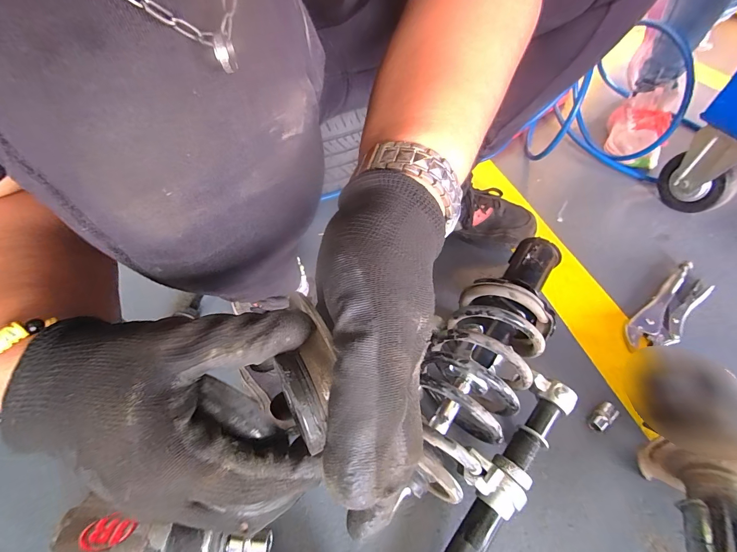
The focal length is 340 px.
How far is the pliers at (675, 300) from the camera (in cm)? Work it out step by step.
Edge pixels: (698, 278), (633, 350)
True size parallel to the image plane ≈ 15.8 cm
Size in pixels = sqrt((698 - 633)^2 + (350 - 278)^2) = 97 px
Distance = focal length * true size / size in pixels = 340 * 15.8 / 97 = 55.4 cm
